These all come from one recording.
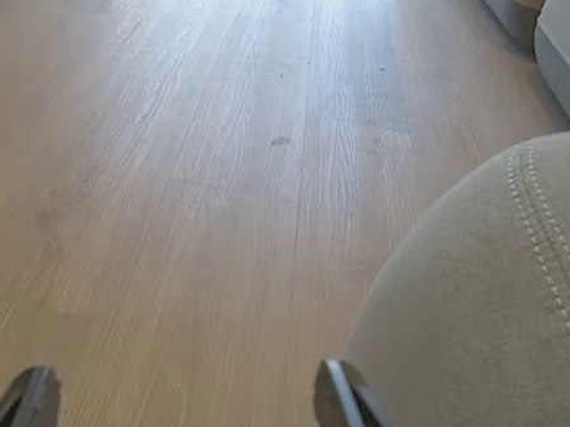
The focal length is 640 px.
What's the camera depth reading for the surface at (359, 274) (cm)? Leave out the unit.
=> 76.4
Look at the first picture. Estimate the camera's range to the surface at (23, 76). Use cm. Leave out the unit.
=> 102.1
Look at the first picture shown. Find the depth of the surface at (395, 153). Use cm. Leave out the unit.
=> 103.4
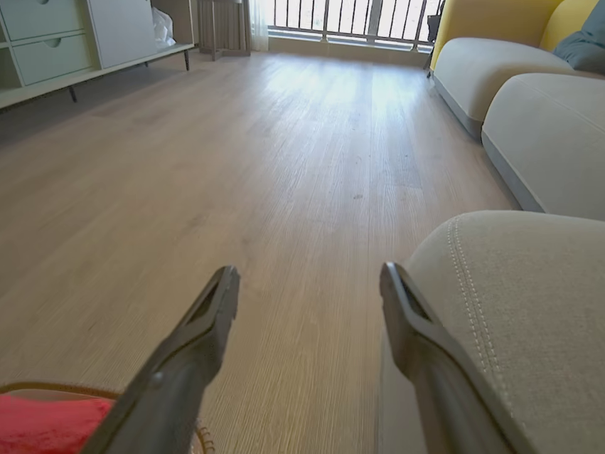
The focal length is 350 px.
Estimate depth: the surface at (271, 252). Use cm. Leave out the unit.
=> 84.7
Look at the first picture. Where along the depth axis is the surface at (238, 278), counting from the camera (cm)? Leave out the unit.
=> 71.5
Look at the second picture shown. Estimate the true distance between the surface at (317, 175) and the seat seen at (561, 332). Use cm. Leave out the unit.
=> 99.2
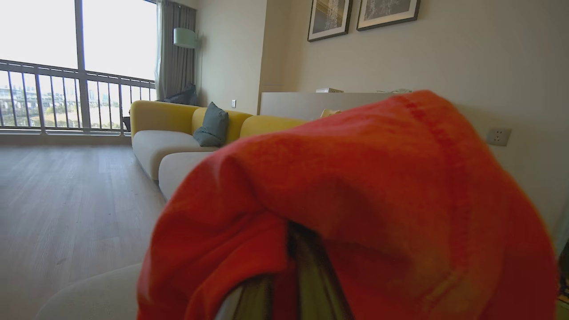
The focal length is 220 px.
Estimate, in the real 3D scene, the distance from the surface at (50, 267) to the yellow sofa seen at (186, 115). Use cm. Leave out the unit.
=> 181.8
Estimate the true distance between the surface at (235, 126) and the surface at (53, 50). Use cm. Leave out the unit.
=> 250.3
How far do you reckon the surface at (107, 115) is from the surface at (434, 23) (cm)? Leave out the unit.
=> 350.1
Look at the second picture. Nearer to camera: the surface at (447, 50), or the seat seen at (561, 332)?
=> seat seen at (561, 332)
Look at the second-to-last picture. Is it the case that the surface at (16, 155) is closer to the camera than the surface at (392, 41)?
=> yep
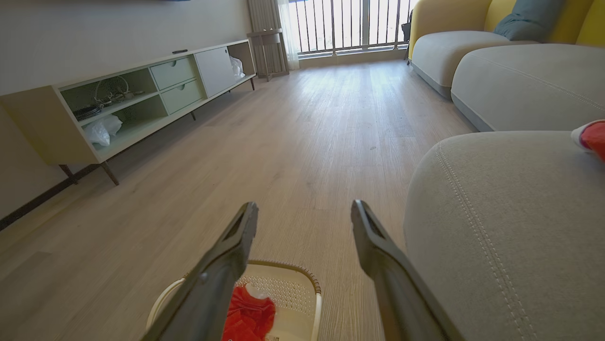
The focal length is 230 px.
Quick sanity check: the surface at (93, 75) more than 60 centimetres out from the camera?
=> yep
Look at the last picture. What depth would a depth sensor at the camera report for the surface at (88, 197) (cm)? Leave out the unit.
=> 112.3
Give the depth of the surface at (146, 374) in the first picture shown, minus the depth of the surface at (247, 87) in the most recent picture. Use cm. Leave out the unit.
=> -211.6
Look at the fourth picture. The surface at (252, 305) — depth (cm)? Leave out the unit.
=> 48.2
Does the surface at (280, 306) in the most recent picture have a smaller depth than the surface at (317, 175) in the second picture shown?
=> yep
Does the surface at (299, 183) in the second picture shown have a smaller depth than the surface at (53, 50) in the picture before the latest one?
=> yep
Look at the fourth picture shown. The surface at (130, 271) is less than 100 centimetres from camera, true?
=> yep
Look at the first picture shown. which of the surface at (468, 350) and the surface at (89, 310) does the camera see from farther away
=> surface at (89, 310)
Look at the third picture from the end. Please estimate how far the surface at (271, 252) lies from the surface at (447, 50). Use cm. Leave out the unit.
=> 182.5
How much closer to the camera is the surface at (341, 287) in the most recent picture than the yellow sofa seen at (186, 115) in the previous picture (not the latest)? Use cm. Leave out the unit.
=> 180.5
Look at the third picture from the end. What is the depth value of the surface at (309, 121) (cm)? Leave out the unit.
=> 163.0
